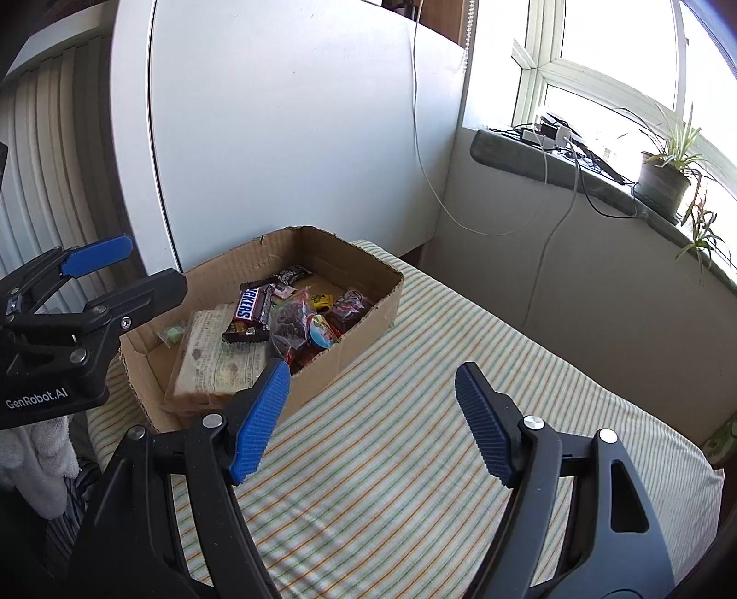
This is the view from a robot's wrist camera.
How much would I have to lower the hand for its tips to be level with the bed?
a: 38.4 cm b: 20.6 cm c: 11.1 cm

c

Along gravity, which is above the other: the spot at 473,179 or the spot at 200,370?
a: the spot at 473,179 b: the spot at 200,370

a

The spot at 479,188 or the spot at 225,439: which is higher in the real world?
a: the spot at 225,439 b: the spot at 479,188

a

